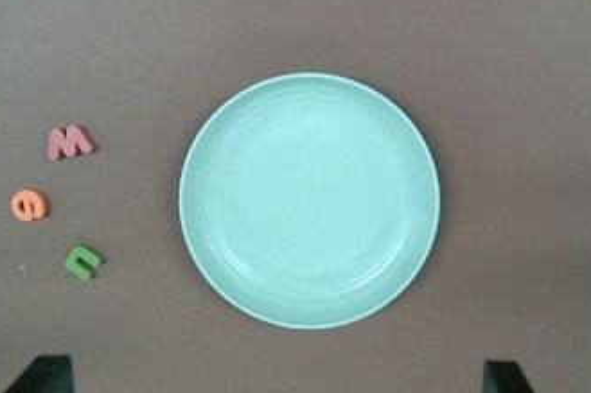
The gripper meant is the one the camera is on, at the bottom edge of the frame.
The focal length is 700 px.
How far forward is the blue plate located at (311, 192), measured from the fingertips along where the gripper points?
38.3 centimeters
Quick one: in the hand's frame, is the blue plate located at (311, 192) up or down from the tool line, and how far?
4.0 centimeters down
